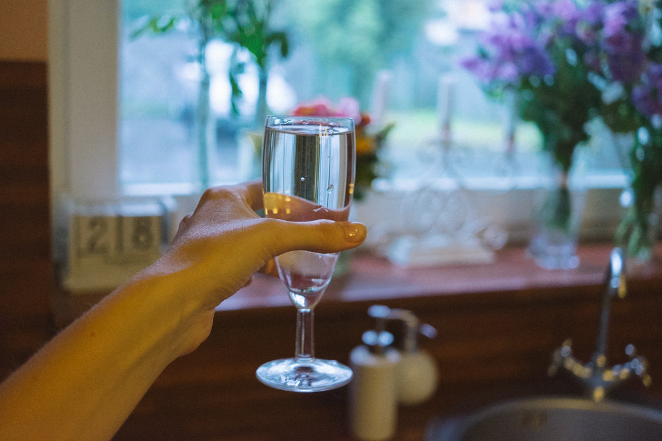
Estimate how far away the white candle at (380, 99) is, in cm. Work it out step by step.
Opposite edges: (384, 69), (375, 129)
True span ~ 14.3 cm
Apparent span = sqrt((384 - 375)**2 + (129 - 69)**2) = 61 px
Focal length ~ 670 px
Depth = focal length * true span / apparent span = 670 * 14.3 / 61 = 157.1 cm
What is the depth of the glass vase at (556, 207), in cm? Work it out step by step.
Opposite edges: (575, 157), (565, 270)
True span ~ 28.2 cm
Apparent span = sqrt((575 - 565)**2 + (270 - 157)**2) = 113 px
Depth = focal length * true span / apparent span = 670 * 28.2 / 113 = 167.2 cm
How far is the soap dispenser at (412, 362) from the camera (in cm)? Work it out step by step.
Opposite edges: (409, 310), (418, 404)
True span ~ 18.3 cm
Apparent span = sqrt((418 - 409)**2 + (404 - 310)**2) = 94 px
Depth = focal length * true span / apparent span = 670 * 18.3 / 94 = 130.4 cm
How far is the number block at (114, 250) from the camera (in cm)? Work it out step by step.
Opposite edges: (66, 240), (167, 240)
True span ~ 19.2 cm
Apparent span = 167 - 66 = 101 px
Depth = focal length * true span / apparent span = 670 * 19.2 / 101 = 127.4 cm
